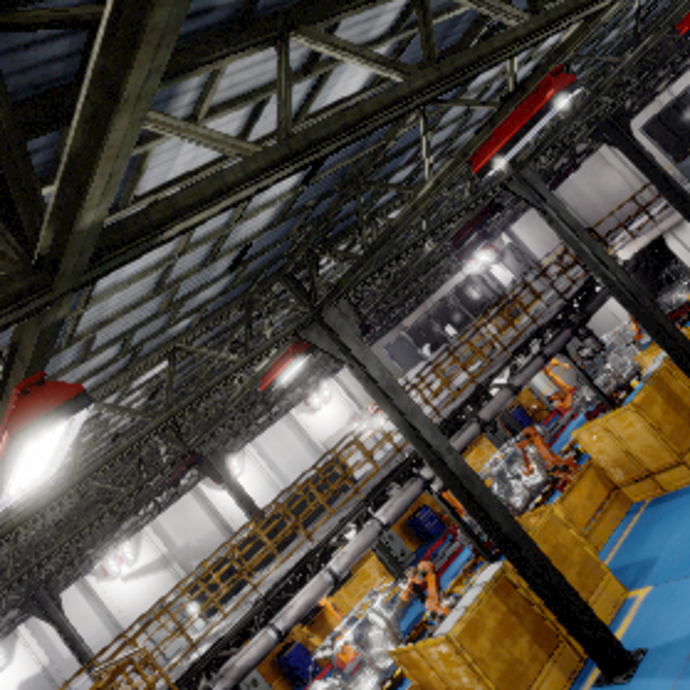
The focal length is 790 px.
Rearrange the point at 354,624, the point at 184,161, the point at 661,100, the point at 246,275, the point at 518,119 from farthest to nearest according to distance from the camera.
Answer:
the point at 661,100 > the point at 354,624 > the point at 246,275 > the point at 518,119 > the point at 184,161

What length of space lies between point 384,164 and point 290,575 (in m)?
10.7

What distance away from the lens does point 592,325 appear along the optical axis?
3813 centimetres

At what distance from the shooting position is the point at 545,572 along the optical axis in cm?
1439

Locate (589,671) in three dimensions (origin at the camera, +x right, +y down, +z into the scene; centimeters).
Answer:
(429, 588, 1513)

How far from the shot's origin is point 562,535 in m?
16.7

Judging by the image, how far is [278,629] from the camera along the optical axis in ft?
59.1

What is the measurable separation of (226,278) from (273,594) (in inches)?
379

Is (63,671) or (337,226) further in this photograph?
(63,671)

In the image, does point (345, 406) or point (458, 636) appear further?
point (345, 406)

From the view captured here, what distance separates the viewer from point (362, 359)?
14566 mm

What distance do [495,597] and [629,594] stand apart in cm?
320

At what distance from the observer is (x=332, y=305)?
15.0 metres

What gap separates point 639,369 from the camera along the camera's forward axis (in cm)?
3115

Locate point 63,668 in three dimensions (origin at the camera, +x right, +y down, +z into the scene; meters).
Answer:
(-13.76, 15.62, 37.15)

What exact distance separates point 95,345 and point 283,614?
34.2ft

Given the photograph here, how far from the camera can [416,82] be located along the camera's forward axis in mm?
6424

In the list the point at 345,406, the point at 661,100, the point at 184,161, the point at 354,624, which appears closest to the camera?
the point at 184,161

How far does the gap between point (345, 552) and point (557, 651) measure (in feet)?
19.5

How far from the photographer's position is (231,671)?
17.1 metres

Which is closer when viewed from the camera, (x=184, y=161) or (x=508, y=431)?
(x=184, y=161)

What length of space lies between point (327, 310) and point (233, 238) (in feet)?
14.1

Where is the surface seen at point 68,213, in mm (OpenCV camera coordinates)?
(-1343, -632, 3650)
